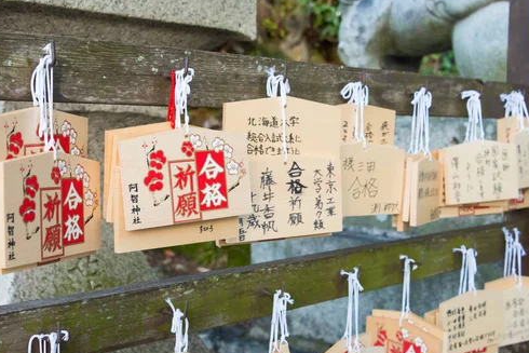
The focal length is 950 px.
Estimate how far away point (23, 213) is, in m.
0.924
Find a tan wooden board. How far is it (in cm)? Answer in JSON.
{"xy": [22, 144], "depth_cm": 94.5}
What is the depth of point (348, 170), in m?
1.212
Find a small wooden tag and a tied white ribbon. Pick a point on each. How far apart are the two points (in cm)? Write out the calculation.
Small wooden tag: pixel (184, 177), depth ≈ 100.1 cm
Tied white ribbon: pixel (44, 98), depth ≈ 96.0 cm
Offset across the image ≈ 16.0 cm
Depth offset = 100.1 - 96.0 = 4.1 cm
Distance = √(offset across the image² + depth offset²) = √(16.0² + 4.1²) = 16.5 cm
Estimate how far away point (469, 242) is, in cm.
149.5
